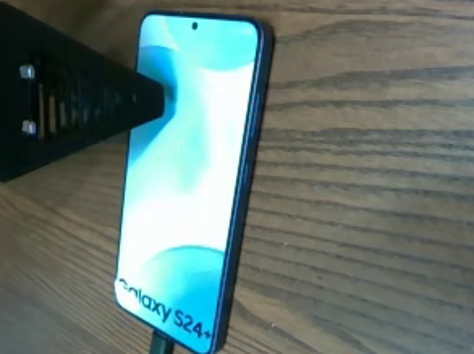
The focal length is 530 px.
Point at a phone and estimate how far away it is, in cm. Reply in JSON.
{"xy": [204, 52], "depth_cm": 22.9}
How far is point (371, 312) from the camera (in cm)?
20.7
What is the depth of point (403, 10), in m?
0.183
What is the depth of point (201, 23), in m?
0.228
